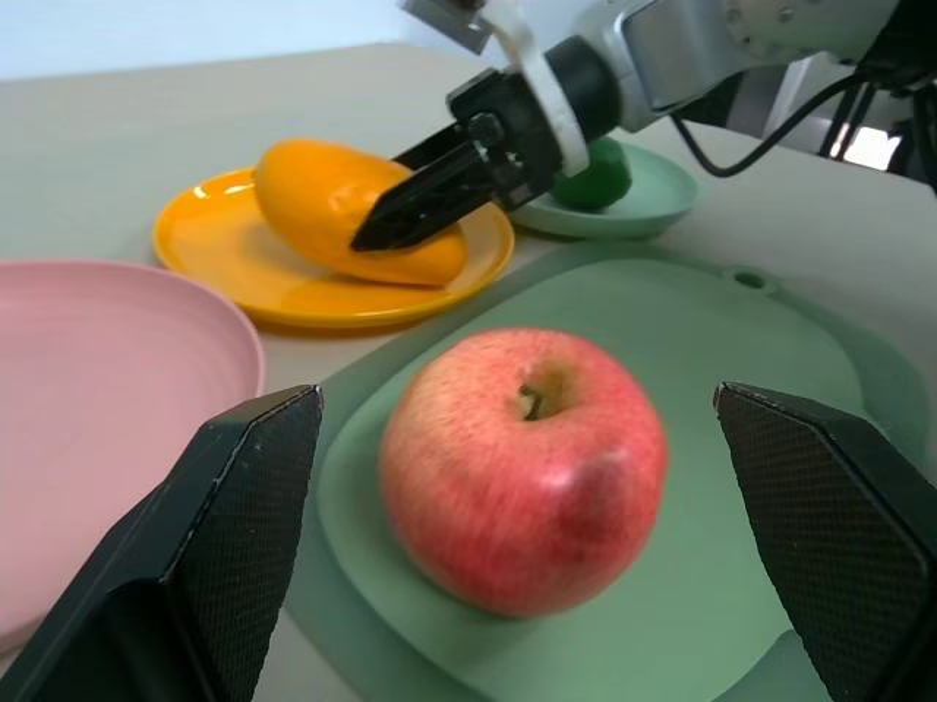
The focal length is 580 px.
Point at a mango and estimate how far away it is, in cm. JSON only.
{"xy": [330, 205], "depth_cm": 26.7}
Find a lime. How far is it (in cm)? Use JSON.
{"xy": [596, 177], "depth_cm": 36.7}
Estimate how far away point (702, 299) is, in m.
0.317
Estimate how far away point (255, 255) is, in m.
0.305
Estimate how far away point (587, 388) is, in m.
0.146
